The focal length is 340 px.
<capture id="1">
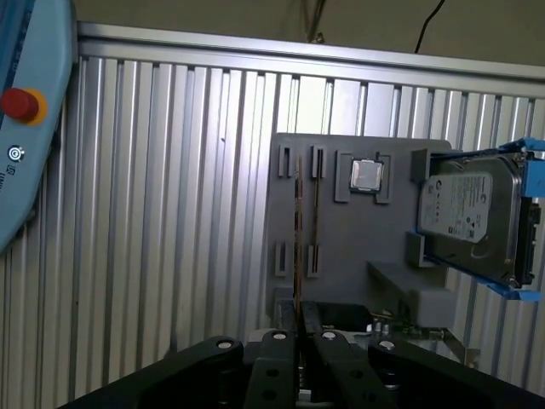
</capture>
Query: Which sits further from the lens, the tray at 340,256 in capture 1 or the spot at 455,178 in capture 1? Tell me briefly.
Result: The tray at 340,256 in capture 1 is the farther one.
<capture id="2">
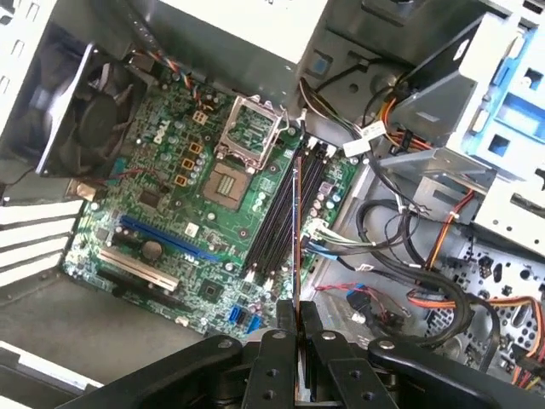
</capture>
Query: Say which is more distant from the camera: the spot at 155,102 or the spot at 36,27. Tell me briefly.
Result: Probably the spot at 155,102.
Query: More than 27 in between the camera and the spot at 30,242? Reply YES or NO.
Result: NO
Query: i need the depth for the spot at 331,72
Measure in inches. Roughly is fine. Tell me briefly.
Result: Roughly 14 in from the viewpoint.
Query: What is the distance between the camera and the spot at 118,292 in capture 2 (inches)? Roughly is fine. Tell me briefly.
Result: 14 in.
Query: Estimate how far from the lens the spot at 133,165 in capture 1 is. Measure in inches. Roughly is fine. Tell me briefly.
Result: Somewhere near 15 in.
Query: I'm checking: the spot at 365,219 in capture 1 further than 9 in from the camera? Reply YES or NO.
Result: YES
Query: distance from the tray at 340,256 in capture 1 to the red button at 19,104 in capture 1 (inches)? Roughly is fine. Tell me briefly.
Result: The distance is about 14 in.
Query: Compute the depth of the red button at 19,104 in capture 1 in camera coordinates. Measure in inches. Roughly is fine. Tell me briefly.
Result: That's 13 in.
